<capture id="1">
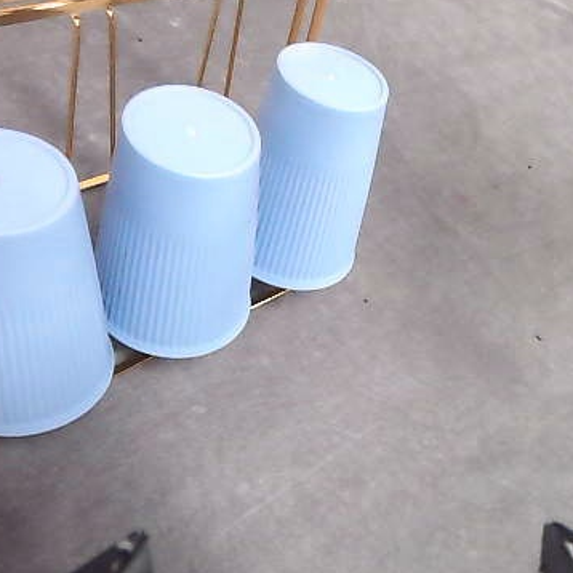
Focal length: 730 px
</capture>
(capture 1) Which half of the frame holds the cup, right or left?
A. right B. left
B. left

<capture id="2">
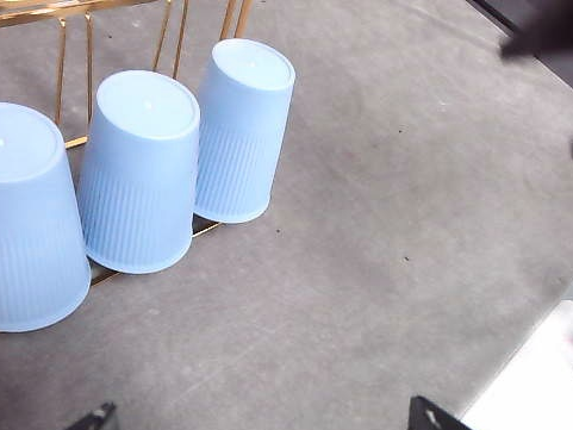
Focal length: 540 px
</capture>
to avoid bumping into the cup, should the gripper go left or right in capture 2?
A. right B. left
A. right

